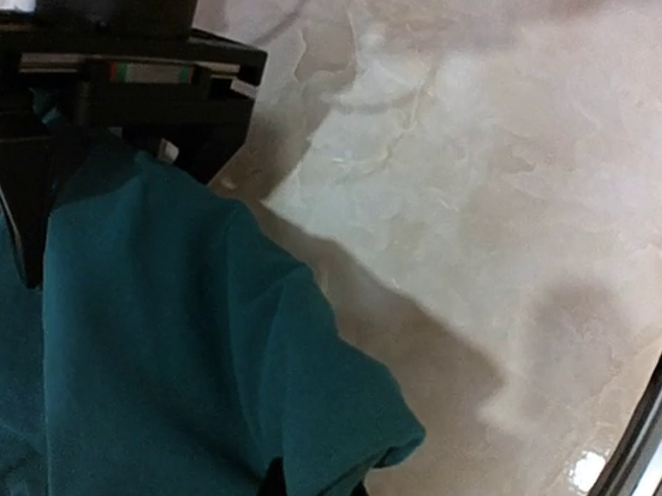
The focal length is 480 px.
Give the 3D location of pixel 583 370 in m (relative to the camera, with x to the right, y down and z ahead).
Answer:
(0.100, 0.049, 0.170)

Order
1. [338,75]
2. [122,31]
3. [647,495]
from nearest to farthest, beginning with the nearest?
[122,31] < [647,495] < [338,75]

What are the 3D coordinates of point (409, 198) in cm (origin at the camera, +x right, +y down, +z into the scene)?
(3.2, -2.0, 19.7)

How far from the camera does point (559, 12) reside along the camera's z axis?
0.642ft

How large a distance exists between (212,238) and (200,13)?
15.6 centimetres

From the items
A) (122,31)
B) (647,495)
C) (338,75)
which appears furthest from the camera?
(338,75)

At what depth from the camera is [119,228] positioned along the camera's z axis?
147mm

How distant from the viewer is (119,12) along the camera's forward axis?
4.81 inches

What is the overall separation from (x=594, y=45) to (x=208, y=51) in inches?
6.81

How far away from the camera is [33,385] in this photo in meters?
0.166

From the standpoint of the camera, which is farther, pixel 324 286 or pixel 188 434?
pixel 324 286

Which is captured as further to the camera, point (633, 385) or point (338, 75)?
point (338, 75)

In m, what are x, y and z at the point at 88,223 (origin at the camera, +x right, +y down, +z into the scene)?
(-0.081, -0.008, 0.147)

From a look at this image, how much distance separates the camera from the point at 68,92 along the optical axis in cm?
12.6

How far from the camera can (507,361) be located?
0.177m

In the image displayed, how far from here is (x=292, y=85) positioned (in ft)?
0.712

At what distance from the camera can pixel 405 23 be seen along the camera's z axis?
0.211 m

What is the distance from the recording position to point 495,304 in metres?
0.182

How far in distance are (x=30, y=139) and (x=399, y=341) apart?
0.149 m

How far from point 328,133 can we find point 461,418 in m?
0.133

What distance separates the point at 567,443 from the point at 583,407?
0.015 m

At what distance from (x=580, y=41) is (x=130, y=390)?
0.772 feet

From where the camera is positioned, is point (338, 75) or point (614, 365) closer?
point (614, 365)
